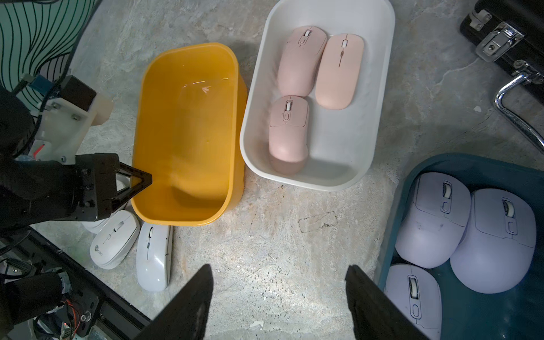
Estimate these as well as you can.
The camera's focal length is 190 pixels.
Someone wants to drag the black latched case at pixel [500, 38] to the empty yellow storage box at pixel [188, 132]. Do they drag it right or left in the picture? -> Left.
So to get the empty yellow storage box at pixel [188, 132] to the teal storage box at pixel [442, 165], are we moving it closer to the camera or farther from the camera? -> Closer.
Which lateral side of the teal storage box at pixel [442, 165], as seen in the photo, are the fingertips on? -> Left.
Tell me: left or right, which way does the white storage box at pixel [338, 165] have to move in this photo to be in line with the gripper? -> Left.
